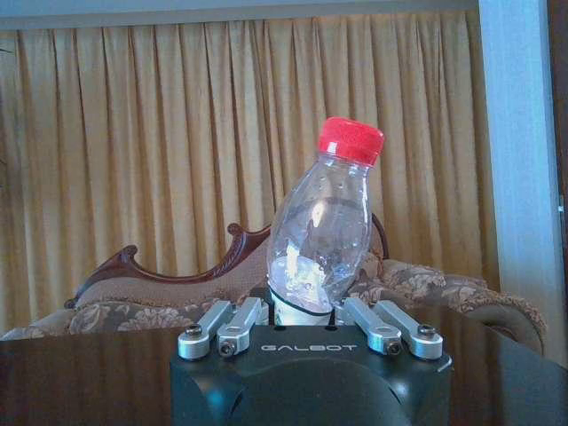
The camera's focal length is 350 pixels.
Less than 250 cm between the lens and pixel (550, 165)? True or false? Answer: true
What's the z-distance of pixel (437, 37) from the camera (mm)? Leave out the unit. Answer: 2468
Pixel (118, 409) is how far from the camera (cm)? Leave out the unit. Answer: 38.8
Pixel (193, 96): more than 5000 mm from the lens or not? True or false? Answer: false
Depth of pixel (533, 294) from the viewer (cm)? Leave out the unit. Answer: 177.0
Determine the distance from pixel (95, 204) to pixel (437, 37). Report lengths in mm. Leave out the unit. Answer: 2657
